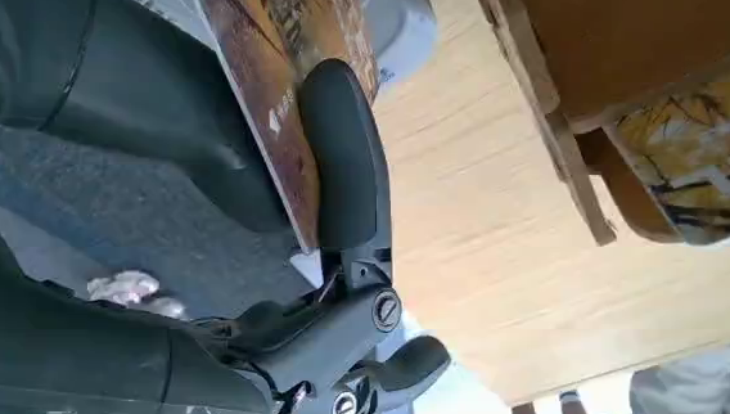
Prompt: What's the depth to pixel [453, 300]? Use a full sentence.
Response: The depth of pixel [453, 300] is 40.1 cm.

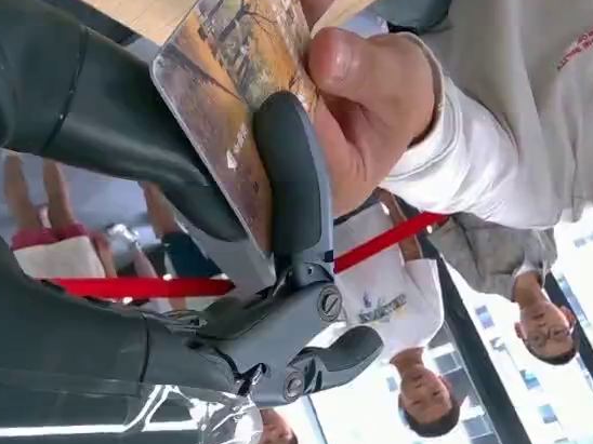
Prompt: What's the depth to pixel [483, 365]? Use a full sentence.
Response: The depth of pixel [483, 365] is 300.1 cm.

